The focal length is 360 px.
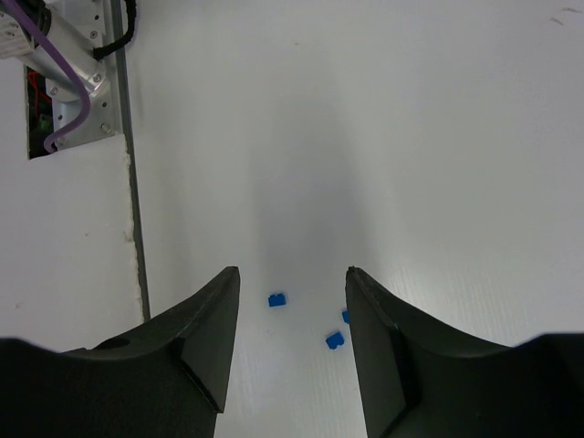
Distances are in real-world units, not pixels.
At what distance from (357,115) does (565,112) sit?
0.197 metres

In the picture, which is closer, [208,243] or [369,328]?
[369,328]

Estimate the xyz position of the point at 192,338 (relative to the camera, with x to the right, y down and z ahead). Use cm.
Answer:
(-2.4, 2.6, 8.0)

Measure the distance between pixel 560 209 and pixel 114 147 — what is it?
470mm

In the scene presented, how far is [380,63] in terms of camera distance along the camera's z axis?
378mm

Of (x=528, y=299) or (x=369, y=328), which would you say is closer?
(x=369, y=328)

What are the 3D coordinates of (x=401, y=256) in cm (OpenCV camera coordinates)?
(9.9, 3.2, 34.6)

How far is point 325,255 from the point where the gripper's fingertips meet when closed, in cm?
21.2

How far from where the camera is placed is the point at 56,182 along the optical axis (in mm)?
422

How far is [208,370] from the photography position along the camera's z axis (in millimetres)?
94

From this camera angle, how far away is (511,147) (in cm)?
34.2

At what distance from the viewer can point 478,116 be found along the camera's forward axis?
35.2 centimetres

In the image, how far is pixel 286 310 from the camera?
35.7 centimetres

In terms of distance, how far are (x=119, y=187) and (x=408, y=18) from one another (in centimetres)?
36.7

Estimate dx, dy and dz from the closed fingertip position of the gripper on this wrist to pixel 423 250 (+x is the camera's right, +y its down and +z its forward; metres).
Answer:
(0.122, 0.004, 0.194)

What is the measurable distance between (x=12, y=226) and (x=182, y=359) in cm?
47.4

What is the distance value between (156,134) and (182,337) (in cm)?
38.5

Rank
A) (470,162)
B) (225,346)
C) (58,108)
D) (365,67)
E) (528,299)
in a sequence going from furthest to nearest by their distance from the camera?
1. (58,108)
2. (365,67)
3. (470,162)
4. (528,299)
5. (225,346)

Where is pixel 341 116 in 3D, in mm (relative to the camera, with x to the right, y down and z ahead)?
(45, -113, 377)

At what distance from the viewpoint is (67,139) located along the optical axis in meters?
0.426

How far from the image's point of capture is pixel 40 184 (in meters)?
0.426

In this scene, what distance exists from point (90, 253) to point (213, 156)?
0.575 ft

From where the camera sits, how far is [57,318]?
1.293 ft

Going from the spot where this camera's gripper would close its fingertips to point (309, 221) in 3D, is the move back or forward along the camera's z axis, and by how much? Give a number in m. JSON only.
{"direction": "forward", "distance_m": 0.218}

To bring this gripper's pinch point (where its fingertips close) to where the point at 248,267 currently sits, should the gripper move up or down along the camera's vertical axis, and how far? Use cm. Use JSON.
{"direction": "down", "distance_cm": 2.4}

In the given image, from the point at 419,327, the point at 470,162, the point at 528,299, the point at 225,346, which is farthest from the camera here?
the point at 470,162
